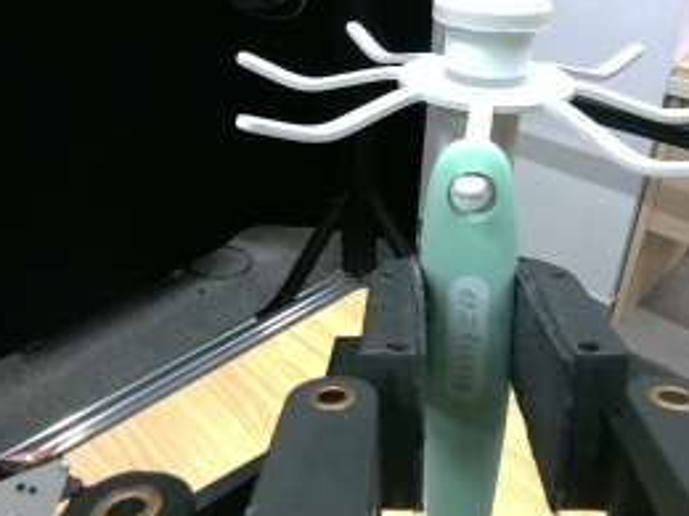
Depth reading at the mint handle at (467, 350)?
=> 0.10 meters
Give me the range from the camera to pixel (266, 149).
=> 1.71 meters
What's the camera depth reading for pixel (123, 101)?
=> 1.36 meters
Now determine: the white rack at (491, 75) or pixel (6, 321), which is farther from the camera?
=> Pixel (6, 321)
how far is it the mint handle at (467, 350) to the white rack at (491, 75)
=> 0.06 meters
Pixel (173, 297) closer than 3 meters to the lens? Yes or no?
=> Yes
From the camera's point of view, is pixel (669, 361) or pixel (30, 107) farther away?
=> Pixel (669, 361)
